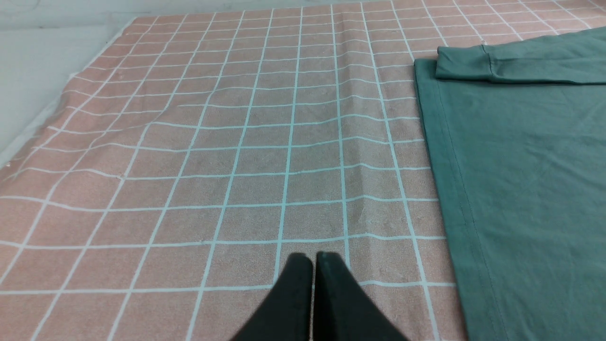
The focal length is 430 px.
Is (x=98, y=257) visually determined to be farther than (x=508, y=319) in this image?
Yes

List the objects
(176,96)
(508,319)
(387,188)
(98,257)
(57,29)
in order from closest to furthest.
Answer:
(508,319)
(98,257)
(387,188)
(176,96)
(57,29)

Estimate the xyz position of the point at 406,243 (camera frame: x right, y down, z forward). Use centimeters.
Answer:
(7.0, 4.6, 29.4)

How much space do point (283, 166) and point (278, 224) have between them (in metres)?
0.07

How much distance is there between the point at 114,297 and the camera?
0.28 meters

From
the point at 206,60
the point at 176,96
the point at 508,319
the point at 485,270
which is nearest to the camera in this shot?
the point at 508,319

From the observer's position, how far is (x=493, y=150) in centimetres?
36.8

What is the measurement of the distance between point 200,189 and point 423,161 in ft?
0.62

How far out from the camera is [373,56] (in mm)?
543

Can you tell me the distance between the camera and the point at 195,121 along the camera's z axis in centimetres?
43.9

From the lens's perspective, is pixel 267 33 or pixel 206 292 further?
pixel 267 33

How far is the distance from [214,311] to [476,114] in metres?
0.30

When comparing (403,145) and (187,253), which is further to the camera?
(403,145)

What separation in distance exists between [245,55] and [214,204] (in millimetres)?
295

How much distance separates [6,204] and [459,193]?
0.35 m

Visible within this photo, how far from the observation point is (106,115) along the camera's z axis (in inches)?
18.32

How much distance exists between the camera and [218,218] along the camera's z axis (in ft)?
1.07

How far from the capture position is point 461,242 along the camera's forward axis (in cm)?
29.0

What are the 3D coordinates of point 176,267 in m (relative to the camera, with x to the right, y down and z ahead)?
(-0.087, 0.062, 0.291)

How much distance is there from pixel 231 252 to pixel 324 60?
32.4cm

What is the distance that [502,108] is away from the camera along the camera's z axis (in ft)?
1.38

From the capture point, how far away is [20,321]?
265mm

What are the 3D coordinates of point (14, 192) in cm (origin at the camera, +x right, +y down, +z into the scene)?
(-23.5, 1.3, 34.7)
